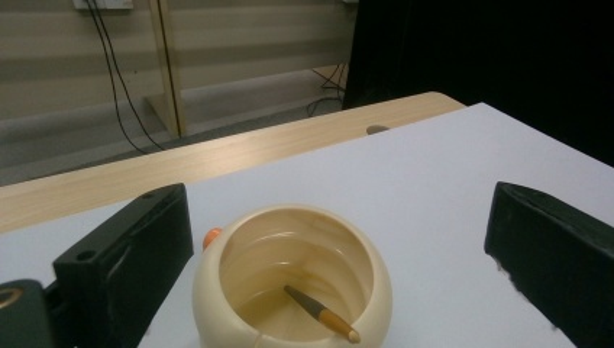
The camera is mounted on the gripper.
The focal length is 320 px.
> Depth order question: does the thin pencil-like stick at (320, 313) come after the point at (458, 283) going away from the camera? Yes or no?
No.
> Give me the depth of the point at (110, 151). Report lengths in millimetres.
1391
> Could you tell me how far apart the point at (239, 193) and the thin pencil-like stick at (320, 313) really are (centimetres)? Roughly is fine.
21
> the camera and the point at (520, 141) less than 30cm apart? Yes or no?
No.
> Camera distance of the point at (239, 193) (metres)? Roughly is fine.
0.33
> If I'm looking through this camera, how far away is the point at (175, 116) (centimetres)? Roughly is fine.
145
